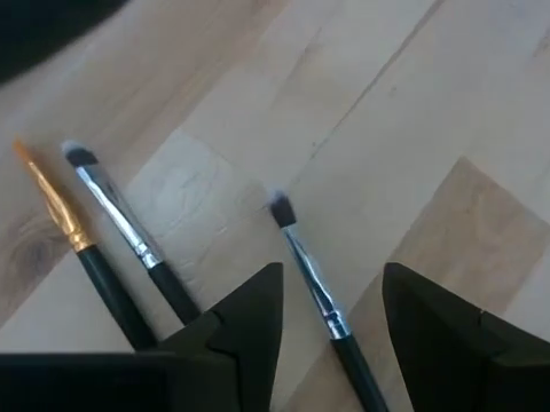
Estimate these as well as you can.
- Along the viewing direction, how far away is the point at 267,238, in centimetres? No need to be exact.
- 13 centimetres
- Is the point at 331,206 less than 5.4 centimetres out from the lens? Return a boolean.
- False
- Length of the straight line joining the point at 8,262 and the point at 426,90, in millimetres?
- 157 millimetres
